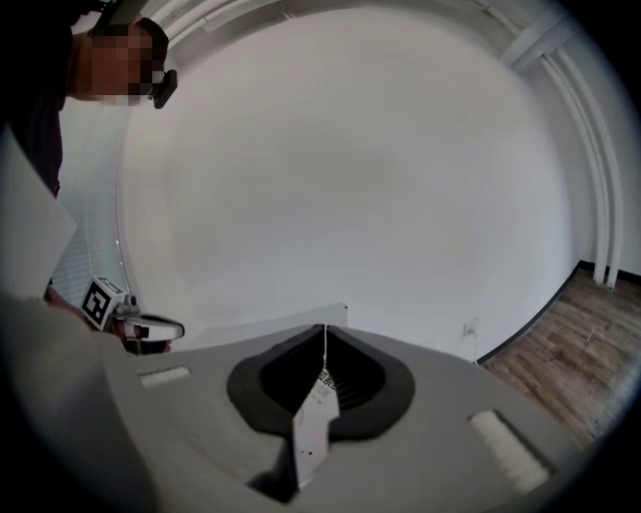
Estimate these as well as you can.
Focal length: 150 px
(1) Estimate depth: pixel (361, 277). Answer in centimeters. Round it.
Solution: roughly 52 centimeters
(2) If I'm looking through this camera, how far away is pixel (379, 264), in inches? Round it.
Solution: roughly 20 inches
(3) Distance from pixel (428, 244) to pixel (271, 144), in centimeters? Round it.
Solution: roughly 70 centimeters
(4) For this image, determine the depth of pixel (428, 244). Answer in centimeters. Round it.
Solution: roughly 48 centimeters
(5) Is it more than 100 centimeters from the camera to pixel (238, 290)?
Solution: no
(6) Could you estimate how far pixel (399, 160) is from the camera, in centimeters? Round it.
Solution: roughly 45 centimeters
